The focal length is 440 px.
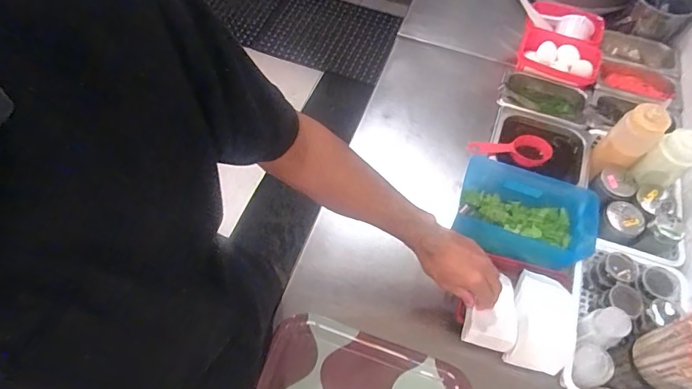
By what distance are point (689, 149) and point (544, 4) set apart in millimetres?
478

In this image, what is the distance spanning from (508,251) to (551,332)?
0.454ft

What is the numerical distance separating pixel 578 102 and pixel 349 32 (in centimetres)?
171.7

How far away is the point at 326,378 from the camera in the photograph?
65.4 cm

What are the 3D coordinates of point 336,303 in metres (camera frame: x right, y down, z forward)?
(-0.015, 0.182, 0.736)

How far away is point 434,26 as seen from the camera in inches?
41.48

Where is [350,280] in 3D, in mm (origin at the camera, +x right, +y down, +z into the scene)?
(9, 148, 758)

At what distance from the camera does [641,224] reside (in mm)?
719

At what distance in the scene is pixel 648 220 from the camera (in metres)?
0.720

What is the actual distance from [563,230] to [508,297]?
0.574ft

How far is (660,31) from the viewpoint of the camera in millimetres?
971

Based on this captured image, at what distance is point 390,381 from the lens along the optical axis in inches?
25.86

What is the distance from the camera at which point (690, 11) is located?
96.0cm

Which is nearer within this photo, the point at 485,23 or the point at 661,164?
the point at 661,164

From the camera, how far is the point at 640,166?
771mm

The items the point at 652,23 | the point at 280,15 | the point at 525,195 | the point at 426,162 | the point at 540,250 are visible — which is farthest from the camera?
the point at 280,15

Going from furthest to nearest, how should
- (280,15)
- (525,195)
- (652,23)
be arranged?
(280,15), (652,23), (525,195)

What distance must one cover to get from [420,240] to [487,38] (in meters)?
0.656

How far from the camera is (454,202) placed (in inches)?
33.53

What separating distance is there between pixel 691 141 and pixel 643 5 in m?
0.398

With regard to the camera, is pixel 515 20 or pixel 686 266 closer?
pixel 686 266

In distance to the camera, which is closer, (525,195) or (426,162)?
(525,195)

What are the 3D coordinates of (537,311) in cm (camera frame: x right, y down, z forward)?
(29.4, 17.9, 67.2)
